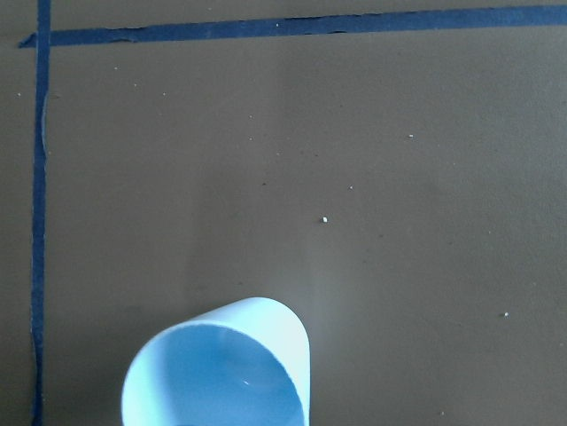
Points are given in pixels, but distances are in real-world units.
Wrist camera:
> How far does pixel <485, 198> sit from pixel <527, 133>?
Straight line: 0.039m.
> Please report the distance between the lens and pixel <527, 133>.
That's 0.214m.
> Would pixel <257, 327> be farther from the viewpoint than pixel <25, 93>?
no
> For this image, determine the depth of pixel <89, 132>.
I'd say 0.261m.
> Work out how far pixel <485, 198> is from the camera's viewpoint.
About 0.219m.
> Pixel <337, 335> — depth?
I'd estimate 0.236m.
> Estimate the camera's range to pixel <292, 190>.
Somewhere near 0.238m.
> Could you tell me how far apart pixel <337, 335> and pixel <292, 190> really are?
Somewhere around 0.087m.
